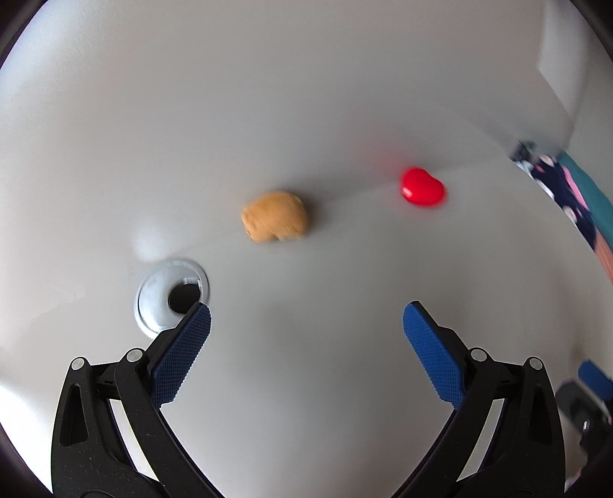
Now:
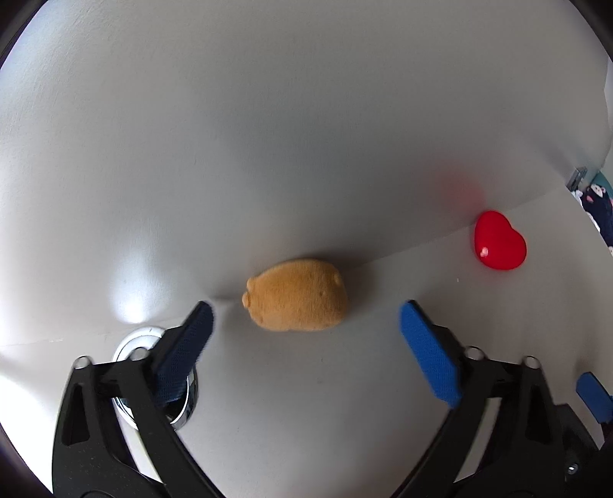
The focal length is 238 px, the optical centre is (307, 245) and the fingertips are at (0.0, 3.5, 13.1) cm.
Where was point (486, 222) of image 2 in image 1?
[411, 174]
